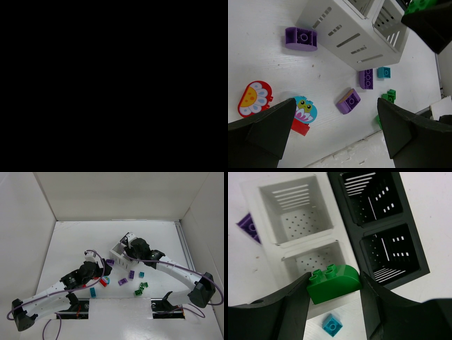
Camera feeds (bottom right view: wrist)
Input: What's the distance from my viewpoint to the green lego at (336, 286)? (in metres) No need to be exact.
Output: About 0.12m.
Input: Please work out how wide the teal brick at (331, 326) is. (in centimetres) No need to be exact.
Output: About 4cm.
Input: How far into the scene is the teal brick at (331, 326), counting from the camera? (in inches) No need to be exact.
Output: About 12in.
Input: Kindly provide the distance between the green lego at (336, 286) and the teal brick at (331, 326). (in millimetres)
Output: About 213mm.
